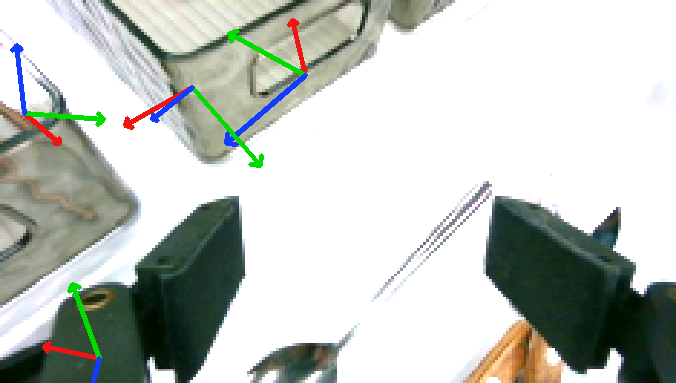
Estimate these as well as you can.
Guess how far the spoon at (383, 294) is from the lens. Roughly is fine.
around 7 in
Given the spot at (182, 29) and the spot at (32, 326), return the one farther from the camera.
the spot at (182, 29)
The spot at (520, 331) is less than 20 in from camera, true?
yes
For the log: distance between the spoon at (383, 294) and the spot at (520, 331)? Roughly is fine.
around 3 in
